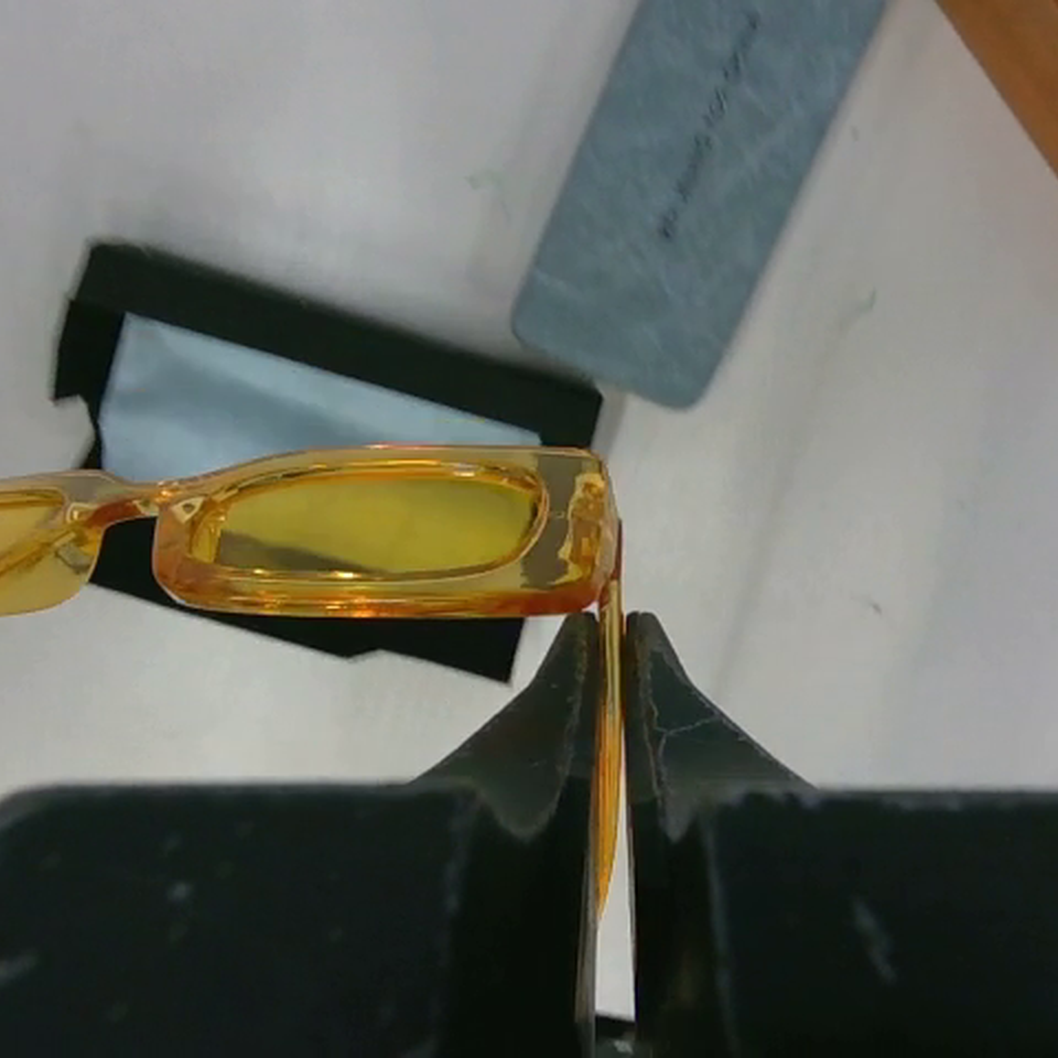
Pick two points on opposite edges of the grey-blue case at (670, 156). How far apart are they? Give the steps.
Actual size ≈ 6.4 cm
Edges: (591, 120), (787, 211)
Apparent size = √((787 - 591)² + (211 - 120)²) = 216 px
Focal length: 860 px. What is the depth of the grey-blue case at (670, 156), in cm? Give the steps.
Depth = focal length × actual size / apparent size = 860 × 6.4 / 216 = 25.5 cm
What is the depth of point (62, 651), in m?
0.306
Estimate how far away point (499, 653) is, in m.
0.298
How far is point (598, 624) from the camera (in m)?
0.132
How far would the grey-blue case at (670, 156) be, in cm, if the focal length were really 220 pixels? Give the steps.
Depth = focal length × actual size / apparent size = 220 × 6.4 / 216 = 6.5 cm
